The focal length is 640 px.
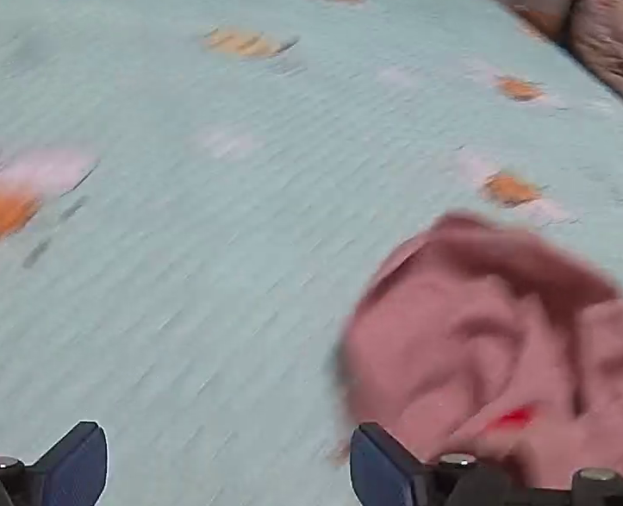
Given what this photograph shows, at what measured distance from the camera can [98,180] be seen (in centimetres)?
43.8

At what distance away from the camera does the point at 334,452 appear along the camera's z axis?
318 millimetres

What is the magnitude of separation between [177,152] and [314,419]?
0.259 metres

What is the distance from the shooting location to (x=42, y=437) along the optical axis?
27.2 cm

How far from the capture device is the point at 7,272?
1.132ft

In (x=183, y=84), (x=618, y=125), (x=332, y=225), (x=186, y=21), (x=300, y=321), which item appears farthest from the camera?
(x=618, y=125)

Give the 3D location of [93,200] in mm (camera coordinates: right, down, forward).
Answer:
(-148, -37, 420)

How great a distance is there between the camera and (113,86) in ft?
1.833

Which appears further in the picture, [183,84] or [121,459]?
[183,84]

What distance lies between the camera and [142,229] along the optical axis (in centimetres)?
41.0

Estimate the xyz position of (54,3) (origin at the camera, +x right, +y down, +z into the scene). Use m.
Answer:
(-0.302, -0.307, 0.689)

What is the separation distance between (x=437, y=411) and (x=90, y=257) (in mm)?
222

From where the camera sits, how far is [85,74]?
22.13 inches

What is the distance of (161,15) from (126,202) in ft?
1.340

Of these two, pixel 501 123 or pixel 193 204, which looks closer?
pixel 193 204

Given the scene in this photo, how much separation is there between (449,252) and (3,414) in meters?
0.282

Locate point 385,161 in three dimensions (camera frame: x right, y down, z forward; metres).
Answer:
(0.071, -0.086, 0.597)

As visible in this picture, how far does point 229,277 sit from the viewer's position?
39.8 centimetres

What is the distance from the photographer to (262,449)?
0.307m

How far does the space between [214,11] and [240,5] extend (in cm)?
6.5

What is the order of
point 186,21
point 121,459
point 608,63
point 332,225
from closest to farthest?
point 121,459
point 332,225
point 186,21
point 608,63

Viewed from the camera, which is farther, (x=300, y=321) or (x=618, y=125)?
(x=618, y=125)

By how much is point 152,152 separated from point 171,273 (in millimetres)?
145
